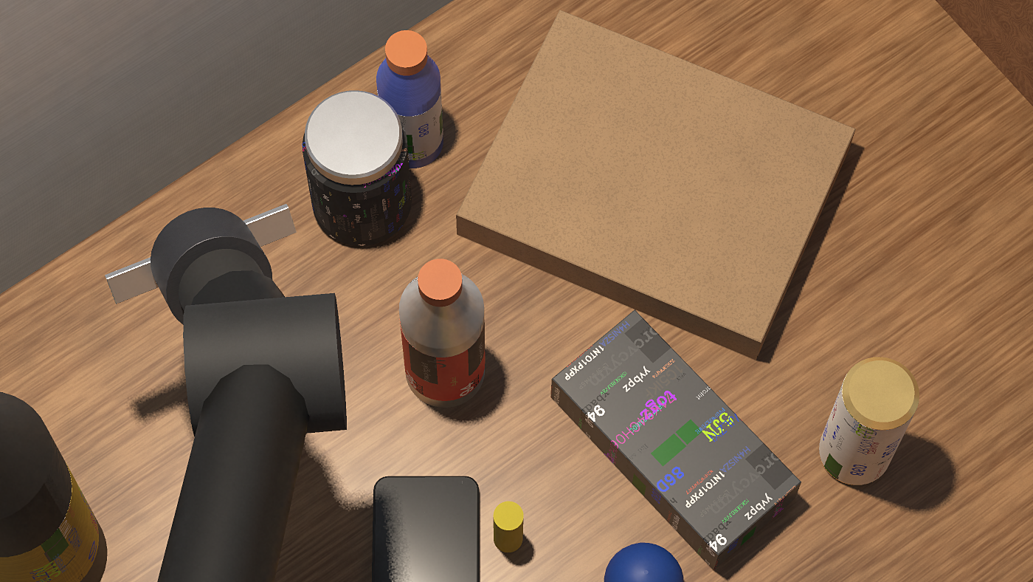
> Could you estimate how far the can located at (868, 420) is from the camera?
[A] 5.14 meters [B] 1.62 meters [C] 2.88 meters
B
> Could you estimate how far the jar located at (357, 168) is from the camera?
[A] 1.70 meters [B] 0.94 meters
A
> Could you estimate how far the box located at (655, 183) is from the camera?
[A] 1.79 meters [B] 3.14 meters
A
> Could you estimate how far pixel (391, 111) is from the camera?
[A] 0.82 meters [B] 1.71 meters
B
